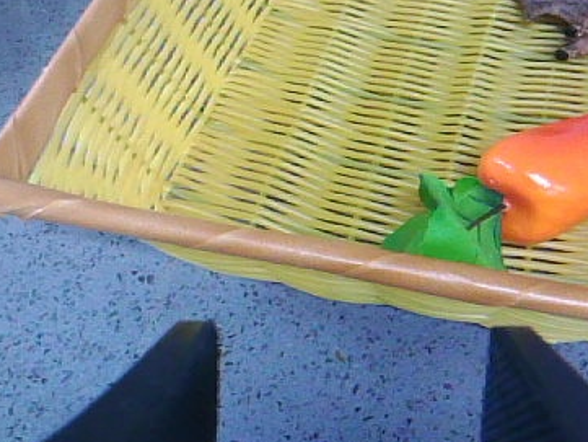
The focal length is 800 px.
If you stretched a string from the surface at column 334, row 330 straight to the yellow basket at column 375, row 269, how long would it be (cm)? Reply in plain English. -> The distance separating the surface at column 334, row 330 and the yellow basket at column 375, row 269 is roughly 8cm.
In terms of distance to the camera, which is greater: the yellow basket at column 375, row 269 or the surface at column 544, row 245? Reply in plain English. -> Ranking the yellow basket at column 375, row 269 and the surface at column 544, row 245 by depth, the farther comes out as the surface at column 544, row 245.
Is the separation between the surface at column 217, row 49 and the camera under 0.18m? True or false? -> false
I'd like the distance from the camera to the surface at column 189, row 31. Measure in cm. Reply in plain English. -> The distance from the camera to the surface at column 189, row 31 is 34cm.
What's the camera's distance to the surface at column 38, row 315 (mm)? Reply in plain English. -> The surface at column 38, row 315 has a depth from the camera of 314mm.
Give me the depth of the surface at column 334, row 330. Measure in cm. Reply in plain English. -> The surface at column 334, row 330 appears at a camera distance of 30cm.
